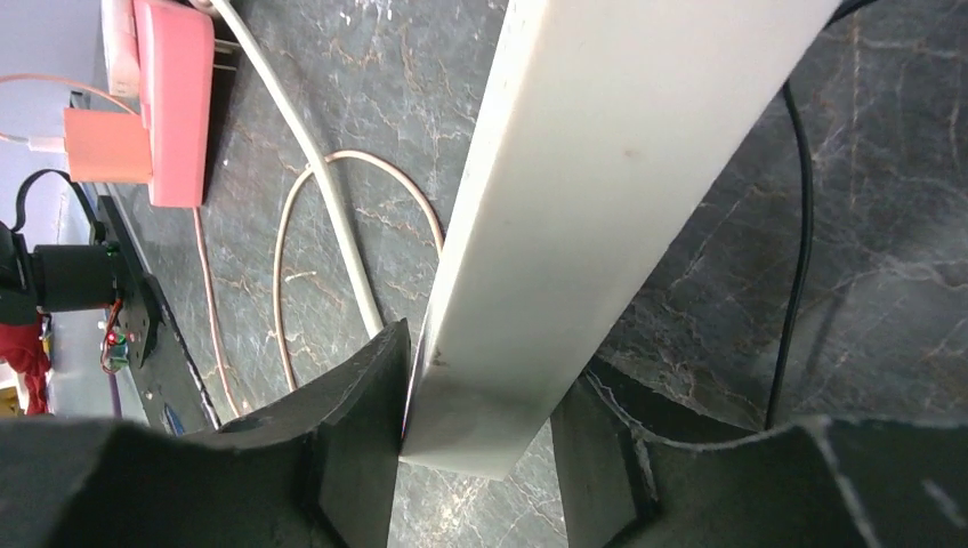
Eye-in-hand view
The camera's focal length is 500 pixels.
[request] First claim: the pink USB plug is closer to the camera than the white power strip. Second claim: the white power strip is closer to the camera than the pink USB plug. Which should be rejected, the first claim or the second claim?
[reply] the first claim
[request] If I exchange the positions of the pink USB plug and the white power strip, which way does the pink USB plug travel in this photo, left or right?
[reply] right
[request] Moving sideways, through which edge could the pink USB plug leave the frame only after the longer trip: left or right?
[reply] right
